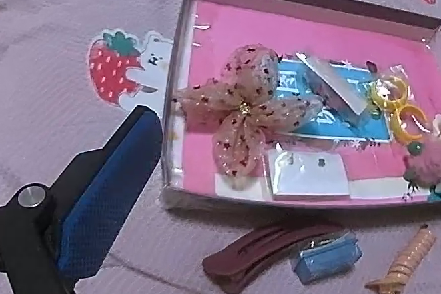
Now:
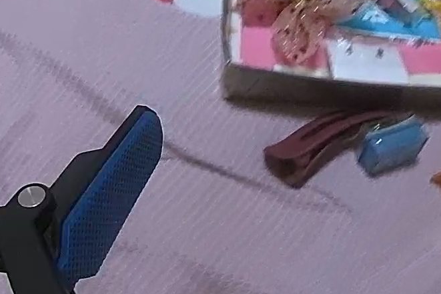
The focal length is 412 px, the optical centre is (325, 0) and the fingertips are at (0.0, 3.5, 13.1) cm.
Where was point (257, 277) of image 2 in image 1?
out of view
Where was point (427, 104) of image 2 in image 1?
[365, 215]
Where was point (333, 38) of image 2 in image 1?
[274, 148]
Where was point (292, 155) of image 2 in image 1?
[227, 272]
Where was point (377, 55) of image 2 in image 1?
[319, 164]
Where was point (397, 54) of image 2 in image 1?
[340, 162]
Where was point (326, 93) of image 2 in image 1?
[263, 212]
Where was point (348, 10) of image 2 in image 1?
[290, 121]
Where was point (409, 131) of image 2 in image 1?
[344, 248]
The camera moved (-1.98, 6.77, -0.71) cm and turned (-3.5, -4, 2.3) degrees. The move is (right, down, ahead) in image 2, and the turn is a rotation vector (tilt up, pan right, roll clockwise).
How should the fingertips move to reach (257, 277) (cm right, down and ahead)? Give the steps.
In image 1: out of view, so can't triangulate
Depth ≈ 19.1 cm
Right of the camera ≈ -3.8 cm
Down from the camera ≈ 15.6 cm
From the fingertips = (right, down, depth) − fingertips = (-3.8, 15.6, 19.1) − (0.0, 3.5, 13.1) = (-3.8, 12.1, 6.0) cm
Would closing now pinch that exact spot? no
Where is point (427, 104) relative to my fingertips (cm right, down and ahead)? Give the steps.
In image 1: (365, 215)
Lens distortion: too large to triangulate
Depth ≈ 30.1 cm
Right of the camera ≈ 7.7 cm
Down from the camera ≈ 8.0 cm
From the fingertips = (right, down, depth) − fingertips = (7.7, 8.0, 30.1) − (0.0, 3.5, 13.1) = (7.7, 4.5, 17.0) cm
Would closing now pinch that exact spot? no
